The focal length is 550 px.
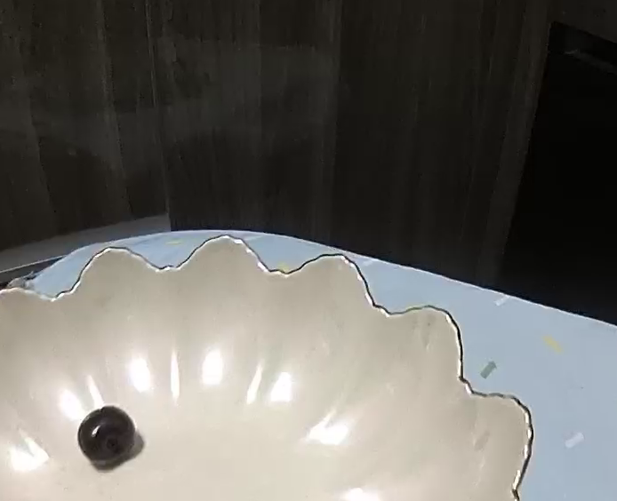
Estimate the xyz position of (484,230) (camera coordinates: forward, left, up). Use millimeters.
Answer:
(695, -229, 33)

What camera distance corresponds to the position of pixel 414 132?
0.594 meters

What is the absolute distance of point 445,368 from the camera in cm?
22.8

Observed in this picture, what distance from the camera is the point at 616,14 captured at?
0.421 meters

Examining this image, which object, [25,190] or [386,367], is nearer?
[386,367]

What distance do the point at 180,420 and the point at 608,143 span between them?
1.487ft

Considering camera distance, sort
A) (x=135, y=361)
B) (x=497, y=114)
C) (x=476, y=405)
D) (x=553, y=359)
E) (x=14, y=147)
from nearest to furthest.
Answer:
(x=476, y=405), (x=135, y=361), (x=553, y=359), (x=14, y=147), (x=497, y=114)

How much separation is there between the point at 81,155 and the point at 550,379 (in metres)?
0.446

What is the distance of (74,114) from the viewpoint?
0.472 m

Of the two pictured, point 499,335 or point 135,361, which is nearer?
point 135,361

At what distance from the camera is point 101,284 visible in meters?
0.278

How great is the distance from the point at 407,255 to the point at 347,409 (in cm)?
45.0

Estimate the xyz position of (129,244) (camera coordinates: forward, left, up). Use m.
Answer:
(0.416, 0.140, 0.009)

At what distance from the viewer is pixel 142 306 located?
0.282 meters

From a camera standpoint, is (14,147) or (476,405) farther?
(14,147)

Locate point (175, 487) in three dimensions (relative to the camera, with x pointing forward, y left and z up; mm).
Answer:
(231, 63, -107)

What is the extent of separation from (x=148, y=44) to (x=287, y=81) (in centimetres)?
13.9

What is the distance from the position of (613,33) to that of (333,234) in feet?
1.245

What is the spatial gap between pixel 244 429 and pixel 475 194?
1.623 ft

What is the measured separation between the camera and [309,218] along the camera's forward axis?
2.016ft

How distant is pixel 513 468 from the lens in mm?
178

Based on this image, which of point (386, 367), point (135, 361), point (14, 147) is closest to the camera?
point (386, 367)

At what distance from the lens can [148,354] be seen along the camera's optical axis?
0.277 meters
